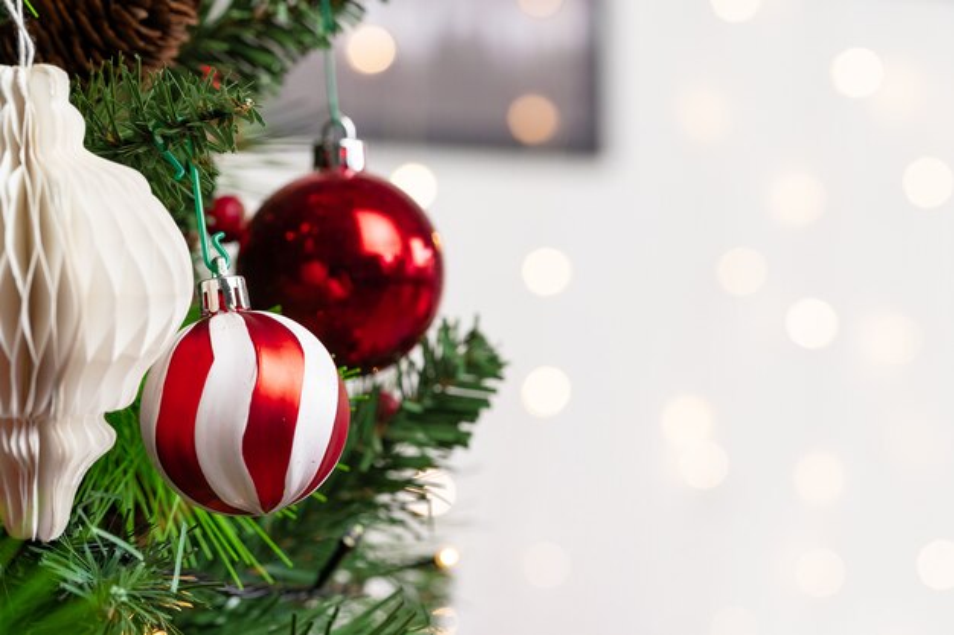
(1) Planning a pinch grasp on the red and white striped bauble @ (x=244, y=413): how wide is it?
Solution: 2 inches
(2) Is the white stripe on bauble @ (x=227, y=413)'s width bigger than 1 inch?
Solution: no
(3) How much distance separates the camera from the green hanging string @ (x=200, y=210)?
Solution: 18 inches
